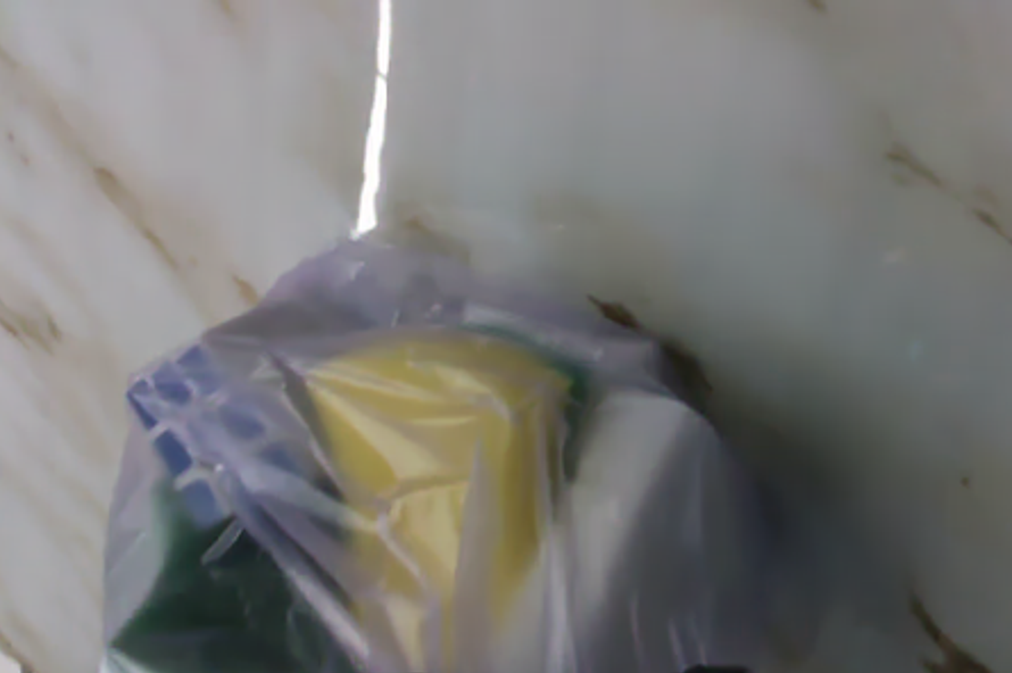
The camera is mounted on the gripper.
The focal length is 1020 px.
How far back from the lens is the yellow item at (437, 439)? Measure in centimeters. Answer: 23.0 centimeters
